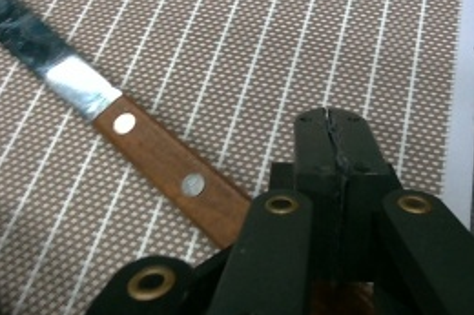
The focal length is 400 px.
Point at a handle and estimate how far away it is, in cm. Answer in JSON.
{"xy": [197, 188], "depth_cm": 10.7}
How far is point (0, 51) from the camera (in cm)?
13.3
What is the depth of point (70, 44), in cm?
13.4
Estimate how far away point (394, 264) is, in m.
0.068
